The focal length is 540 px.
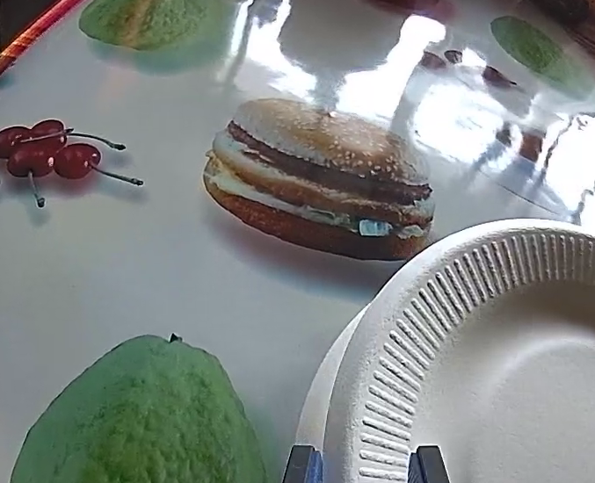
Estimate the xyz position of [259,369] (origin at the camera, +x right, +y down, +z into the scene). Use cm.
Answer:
(-1.2, 3.9, 16.1)

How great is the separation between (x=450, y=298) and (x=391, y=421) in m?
0.042

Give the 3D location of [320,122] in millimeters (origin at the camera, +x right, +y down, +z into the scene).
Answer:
(9, -53, 238)

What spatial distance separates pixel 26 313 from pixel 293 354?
87mm

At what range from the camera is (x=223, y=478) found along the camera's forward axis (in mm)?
138

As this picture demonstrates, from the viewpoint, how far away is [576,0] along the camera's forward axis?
0.418 m

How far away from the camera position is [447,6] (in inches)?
14.24

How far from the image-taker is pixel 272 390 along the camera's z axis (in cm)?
15.8

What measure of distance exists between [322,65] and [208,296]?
0.149 metres

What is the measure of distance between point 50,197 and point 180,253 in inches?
2.14

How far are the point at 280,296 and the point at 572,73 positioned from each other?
31.4cm

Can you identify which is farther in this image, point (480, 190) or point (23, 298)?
point (480, 190)

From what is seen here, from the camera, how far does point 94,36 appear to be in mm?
243

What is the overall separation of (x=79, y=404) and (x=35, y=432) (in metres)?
0.016

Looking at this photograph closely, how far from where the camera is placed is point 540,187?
252mm

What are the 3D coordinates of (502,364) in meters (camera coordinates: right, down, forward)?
(0.062, 0.036, 0.153)

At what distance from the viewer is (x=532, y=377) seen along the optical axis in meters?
0.153

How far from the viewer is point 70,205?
0.182 metres

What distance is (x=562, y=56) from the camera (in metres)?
0.372

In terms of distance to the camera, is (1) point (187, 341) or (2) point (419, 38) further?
(2) point (419, 38)

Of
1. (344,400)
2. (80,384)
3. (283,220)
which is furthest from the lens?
(283,220)

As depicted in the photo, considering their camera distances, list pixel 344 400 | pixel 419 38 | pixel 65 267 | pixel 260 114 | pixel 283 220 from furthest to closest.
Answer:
pixel 419 38 > pixel 260 114 > pixel 283 220 > pixel 65 267 > pixel 344 400

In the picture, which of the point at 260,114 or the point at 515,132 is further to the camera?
the point at 515,132
